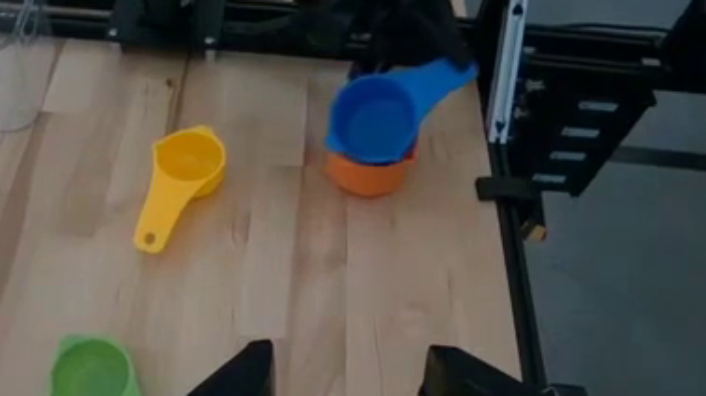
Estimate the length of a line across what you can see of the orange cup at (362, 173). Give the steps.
Actual span: about 7.3 cm
Opposite edges: (329, 176), (406, 171)
Apparent span = sqrt((406 - 329)^2 + (176 - 171)^2) = 77 px
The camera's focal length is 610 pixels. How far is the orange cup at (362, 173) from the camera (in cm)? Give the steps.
Distance = focal length * actual span / apparent span = 610 * 7.3 / 77 = 57.8 cm
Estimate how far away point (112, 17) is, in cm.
68.5
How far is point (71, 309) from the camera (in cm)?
51.7
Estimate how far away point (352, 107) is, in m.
0.547
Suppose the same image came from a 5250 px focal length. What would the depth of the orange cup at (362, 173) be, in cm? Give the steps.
Distance = focal length * actual span / apparent span = 5250 * 7.3 / 77 = 497.7 cm
